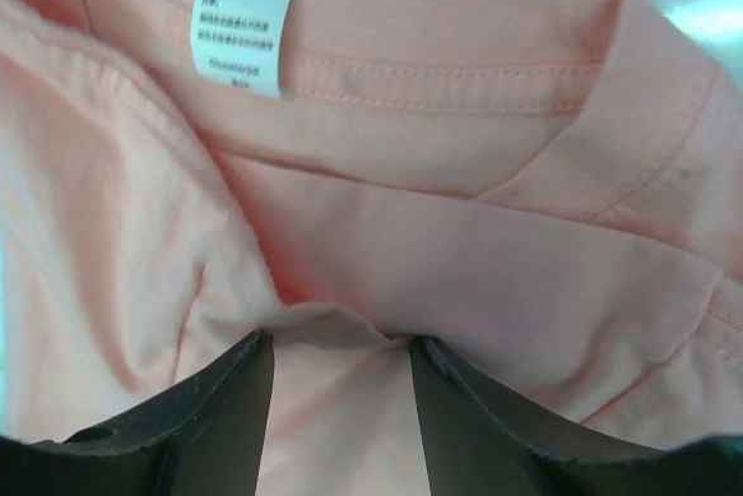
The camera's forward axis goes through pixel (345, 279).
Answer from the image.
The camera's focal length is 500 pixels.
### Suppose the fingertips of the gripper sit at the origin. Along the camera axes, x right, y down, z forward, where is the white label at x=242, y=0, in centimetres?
(-2.5, -8.9, -2.3)

